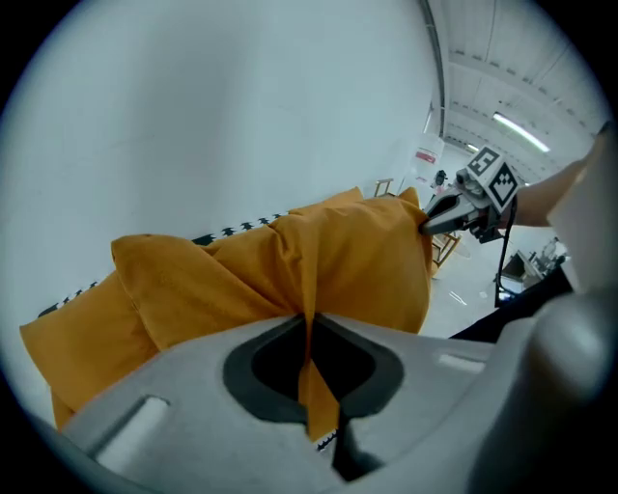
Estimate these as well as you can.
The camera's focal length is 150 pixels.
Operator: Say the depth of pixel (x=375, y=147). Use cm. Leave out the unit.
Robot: 85
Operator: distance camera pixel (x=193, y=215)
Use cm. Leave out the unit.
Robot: 36
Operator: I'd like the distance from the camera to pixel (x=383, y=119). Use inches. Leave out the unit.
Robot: 29
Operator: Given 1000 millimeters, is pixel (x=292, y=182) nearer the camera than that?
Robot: Yes
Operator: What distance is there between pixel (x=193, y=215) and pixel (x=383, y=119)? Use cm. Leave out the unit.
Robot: 121
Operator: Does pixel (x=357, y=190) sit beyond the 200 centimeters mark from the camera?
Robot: No
